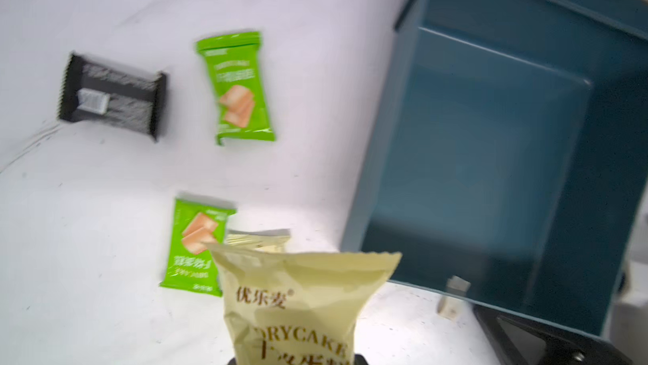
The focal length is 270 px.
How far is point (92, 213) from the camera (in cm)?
22.6
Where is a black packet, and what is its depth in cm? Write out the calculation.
Pixel: (112, 96)
Opposite edges: (62, 85), (164, 106)
Size in pixels = sqrt((164 - 62)**2 + (106 - 85)**2) = 104 px
Actual size ~ 8.2 cm
Distance = focal length * actual size / size in pixels = 270 * 8.2 / 104 = 21.3 cm
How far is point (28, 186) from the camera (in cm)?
22.4
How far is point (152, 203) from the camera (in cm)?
22.6
